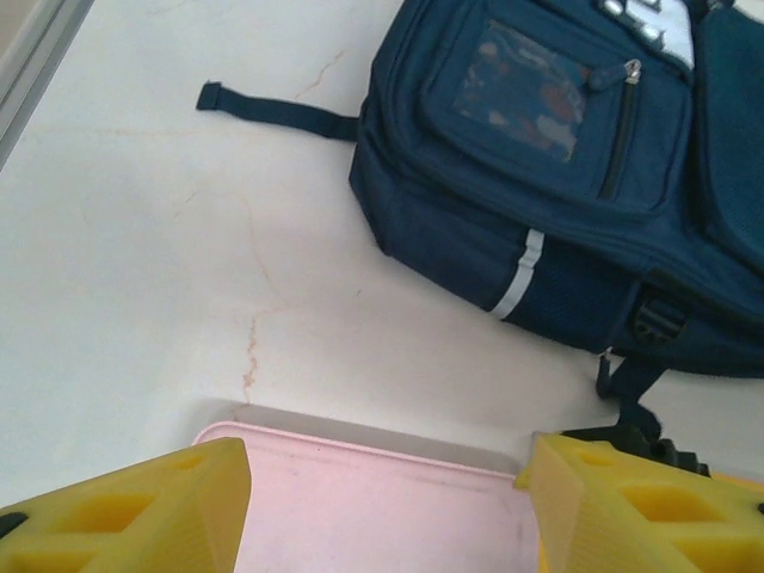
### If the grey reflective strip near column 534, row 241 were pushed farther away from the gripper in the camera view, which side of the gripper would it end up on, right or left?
Right

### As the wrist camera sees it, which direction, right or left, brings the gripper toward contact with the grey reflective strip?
Right

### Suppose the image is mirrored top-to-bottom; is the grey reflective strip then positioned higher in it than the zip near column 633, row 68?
Yes

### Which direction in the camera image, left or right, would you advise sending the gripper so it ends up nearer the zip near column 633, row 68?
Right

